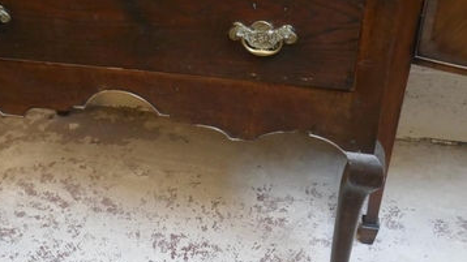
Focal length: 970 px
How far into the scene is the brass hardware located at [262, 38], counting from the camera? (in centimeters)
148 centimeters
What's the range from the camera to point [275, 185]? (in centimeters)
214 centimeters
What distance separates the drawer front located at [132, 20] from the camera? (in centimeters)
153 centimeters
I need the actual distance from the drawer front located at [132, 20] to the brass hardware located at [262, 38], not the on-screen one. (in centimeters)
21 centimeters
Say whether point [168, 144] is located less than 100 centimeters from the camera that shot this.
no
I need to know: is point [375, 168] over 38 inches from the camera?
yes
